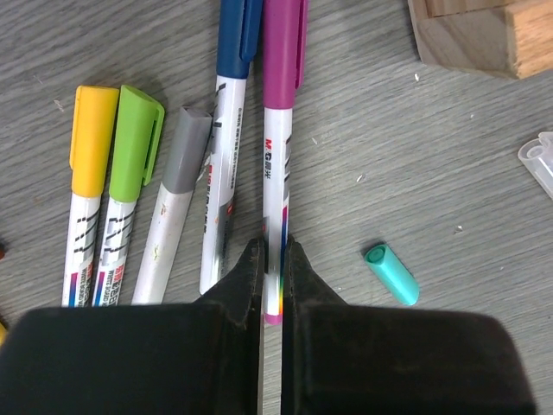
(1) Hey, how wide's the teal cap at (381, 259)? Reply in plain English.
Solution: To grasp the teal cap at (381, 259), the gripper must open about 1.2cm.
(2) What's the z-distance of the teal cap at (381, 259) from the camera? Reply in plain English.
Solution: The depth of the teal cap at (381, 259) is 14.5cm.
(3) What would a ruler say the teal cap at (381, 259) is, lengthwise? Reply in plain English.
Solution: The span of the teal cap at (381, 259) along its longest direction is 3.2cm.
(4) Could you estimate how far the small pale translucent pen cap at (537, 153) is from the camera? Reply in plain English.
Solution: The small pale translucent pen cap at (537, 153) is at a depth of 13.1cm.
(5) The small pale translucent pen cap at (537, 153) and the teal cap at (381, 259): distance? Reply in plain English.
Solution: Between the small pale translucent pen cap at (537, 153) and the teal cap at (381, 259), the distance is 7.3cm.
